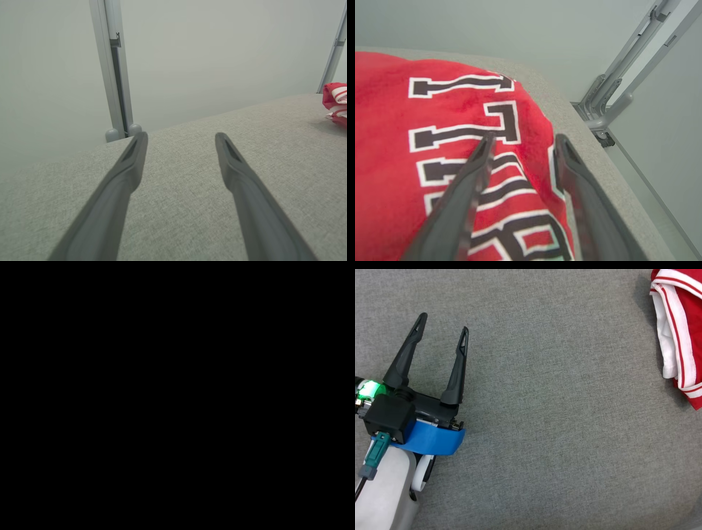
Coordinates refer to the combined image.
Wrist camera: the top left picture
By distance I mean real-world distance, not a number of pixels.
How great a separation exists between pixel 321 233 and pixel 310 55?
0.95 m

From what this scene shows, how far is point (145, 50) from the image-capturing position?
0.49 m

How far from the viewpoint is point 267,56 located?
0.67 m

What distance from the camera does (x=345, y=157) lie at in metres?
0.19

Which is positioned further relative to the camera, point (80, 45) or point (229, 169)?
point (80, 45)

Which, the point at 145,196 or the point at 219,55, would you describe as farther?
the point at 219,55

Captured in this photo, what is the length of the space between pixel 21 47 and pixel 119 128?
0.30 m

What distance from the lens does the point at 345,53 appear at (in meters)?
0.76

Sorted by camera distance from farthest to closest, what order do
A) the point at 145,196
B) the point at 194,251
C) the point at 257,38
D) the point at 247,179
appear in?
1. the point at 257,38
2. the point at 145,196
3. the point at 194,251
4. the point at 247,179

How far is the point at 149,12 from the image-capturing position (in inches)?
17.71

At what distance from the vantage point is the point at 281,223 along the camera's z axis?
0.181ft

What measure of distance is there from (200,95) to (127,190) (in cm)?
59.0

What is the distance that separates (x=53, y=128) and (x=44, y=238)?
1.398 feet

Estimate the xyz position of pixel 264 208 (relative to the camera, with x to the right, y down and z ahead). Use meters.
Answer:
(0.032, 0.027, 0.061)

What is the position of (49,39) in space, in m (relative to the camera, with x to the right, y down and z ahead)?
(-0.277, -0.203, 0.399)

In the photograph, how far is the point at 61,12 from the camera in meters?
0.39

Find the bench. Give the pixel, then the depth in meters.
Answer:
(316, 181), 0.162 meters

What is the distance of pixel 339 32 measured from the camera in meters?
0.76
